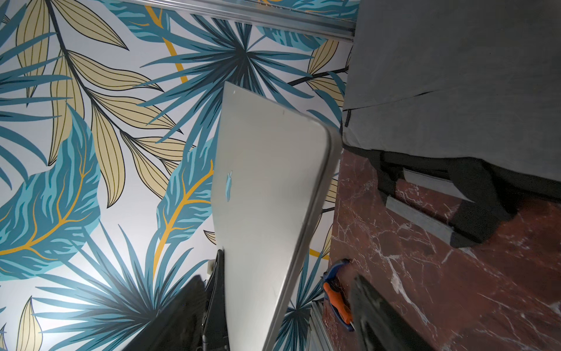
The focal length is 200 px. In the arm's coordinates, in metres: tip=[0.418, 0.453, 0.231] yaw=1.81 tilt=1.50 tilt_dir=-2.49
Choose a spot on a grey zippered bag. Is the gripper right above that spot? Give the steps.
Grey zippered bag: at (455, 75)
Where the gripper would land: (287, 286)
Gap right in the picture ≈ 0.046 m
Gap up in the picture ≈ 0.168 m
Picture right, in the arm's axes = (cos(yaw), sin(yaw)) = (cos(1.81), sin(1.81)) = (-0.237, 0.972)
Picture up, in the arm's axes = (-sin(yaw), cos(yaw)) = (-0.972, -0.237)
Move = gap right × picture right + gap up × picture up = 0.046 × (-0.237, 0.972) + 0.168 × (-0.972, -0.237) = (-0.174, 0.005) m
New position = tip + move = (0.418, 0.453) + (-0.174, 0.005) = (0.244, 0.458) m
Length of the move = √((-0.174)² + 0.005²) = 0.174 m
Lined up (within 0.02 m)? 0.174 ≥ 0.02, so no
